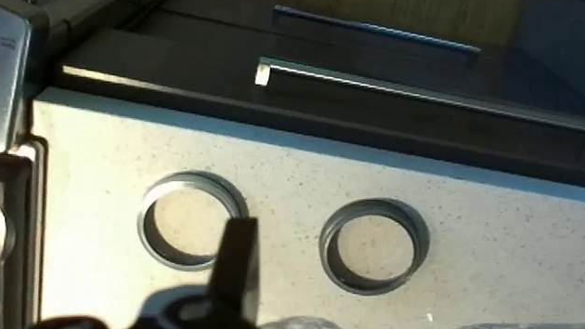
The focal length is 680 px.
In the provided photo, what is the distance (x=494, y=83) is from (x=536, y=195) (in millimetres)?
337

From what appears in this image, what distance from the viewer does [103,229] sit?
58.8 centimetres

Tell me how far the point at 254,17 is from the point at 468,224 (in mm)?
676

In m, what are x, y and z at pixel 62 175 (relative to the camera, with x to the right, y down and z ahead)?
(-0.190, 0.009, 0.570)

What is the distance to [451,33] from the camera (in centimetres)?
148.8

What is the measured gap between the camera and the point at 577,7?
1.142 m

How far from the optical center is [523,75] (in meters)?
1.005

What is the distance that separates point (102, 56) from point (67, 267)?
0.642ft

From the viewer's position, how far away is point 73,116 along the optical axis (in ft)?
1.809

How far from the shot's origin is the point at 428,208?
0.576 m

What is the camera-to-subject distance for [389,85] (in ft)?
2.092

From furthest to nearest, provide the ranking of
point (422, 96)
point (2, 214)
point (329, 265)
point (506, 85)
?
point (506, 85)
point (422, 96)
point (329, 265)
point (2, 214)

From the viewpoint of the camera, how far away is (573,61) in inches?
43.79

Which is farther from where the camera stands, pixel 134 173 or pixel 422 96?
pixel 422 96

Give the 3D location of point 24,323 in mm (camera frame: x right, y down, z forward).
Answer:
(-232, 138, 595)

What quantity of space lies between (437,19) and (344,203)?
100.3cm

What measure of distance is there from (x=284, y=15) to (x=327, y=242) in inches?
28.96

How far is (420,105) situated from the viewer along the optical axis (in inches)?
26.34

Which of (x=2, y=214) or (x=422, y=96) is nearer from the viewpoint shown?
(x=2, y=214)

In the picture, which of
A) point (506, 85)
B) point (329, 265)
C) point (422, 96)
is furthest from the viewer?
point (506, 85)

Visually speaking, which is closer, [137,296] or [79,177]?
[79,177]

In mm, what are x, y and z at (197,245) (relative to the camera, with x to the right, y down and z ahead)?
(-82, 71, 593)

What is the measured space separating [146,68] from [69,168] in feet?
0.400
